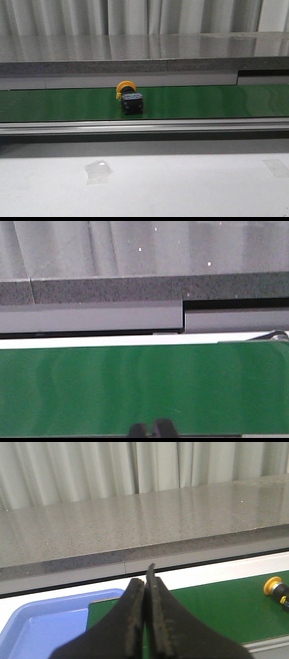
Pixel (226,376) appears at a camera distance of 36.6 centimeters.
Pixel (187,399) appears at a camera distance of 33.5 centimeters.
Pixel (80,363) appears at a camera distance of 40.3 centimeters.
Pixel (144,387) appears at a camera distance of 35.6 centimeters.
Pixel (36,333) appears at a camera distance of 63.5 centimeters.
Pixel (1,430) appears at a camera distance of 31.1 centimeters.
